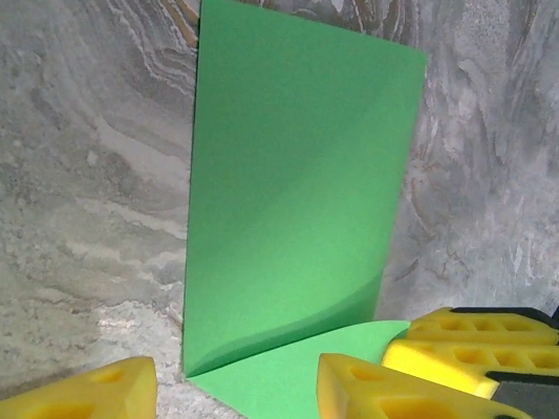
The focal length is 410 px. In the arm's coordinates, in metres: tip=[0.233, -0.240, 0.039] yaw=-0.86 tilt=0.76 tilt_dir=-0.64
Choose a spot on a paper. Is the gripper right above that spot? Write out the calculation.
Paper: at (305, 104)
Spot straight below the gripper: (166, 330)
Gap right in the picture ≈ 0.053 m
Gap up in the picture ≈ 0.059 m
Picture right, in the arm's axes = (cos(yaw), sin(yaw)) = (cos(-0.86), sin(-0.86)) = (0.652, -0.758)
Picture up, in the arm's axes = (-sin(yaw), cos(yaw)) = (0.758, 0.652)
Move = gap right × picture right + gap up × picture up = 0.053 × (0.652, -0.758) + 0.059 × (0.758, 0.652) = (0.079, -0.002) m
Target = tip + move = (0.233, -0.240) + (0.079, -0.002) = (0.312, -0.242) m
Distance to move = √(0.079² + (-0.002)²) = 0.079 m
Lined up (within 0.02 m)? 0.079 ≥ 0.02, so no
